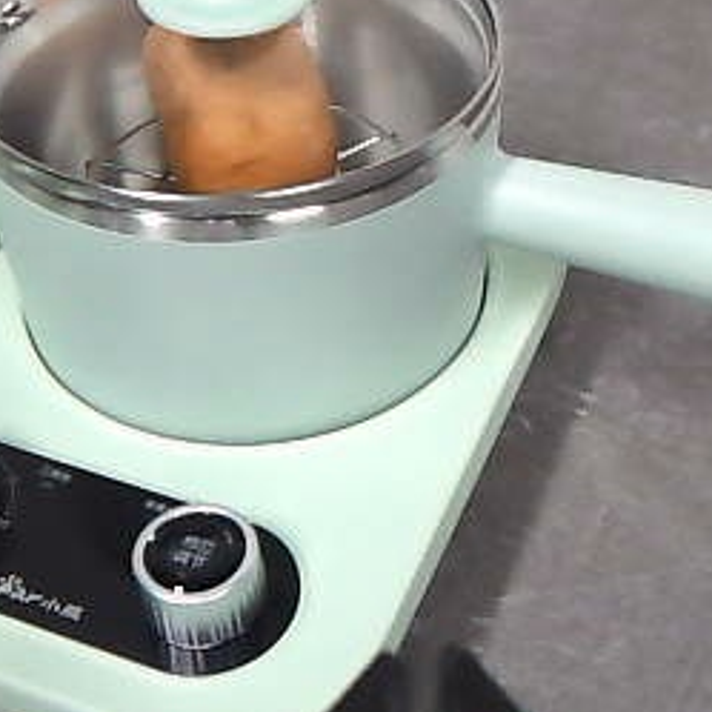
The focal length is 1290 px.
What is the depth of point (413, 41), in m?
0.404
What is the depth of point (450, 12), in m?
0.391
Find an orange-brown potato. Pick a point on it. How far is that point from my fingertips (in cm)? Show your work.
Where the fingertips would meet: at (425, 694), depth ~ 12.3 cm
Orange-brown potato: at (241, 104), depth ~ 36.8 cm
Forward = object depth - fingertip depth = 36.8 - 12.3 = 24.5 cm
Right of the fingertips ~ -5.0 cm
Down from the fingertips ~ -11.0 cm
Total distance = sqrt(forward**2 + right**2 + down**2) = sqrt(24.5**2 + (-5.0)**2 + (-11.0)**2) = 27.3 cm
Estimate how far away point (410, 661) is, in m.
0.396
